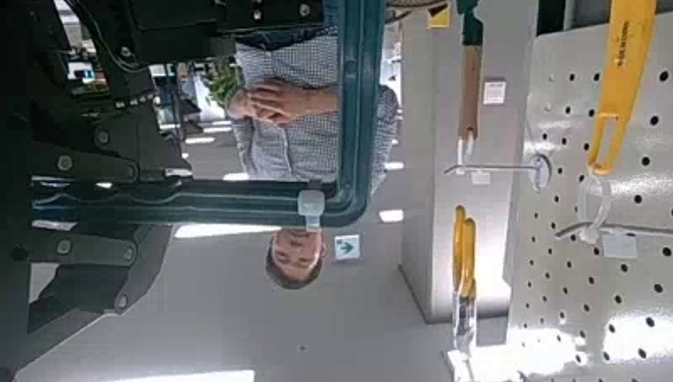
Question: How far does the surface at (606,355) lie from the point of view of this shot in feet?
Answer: 1.0

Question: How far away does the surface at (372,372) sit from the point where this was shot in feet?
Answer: 7.2

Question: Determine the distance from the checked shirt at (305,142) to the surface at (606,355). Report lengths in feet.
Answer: 2.5

